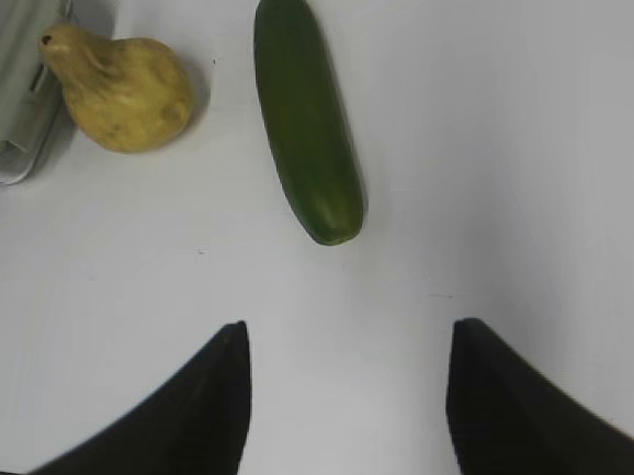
grip width for the yellow pear	7.1 cm.
estimated depth of the cucumber	33.1 cm.
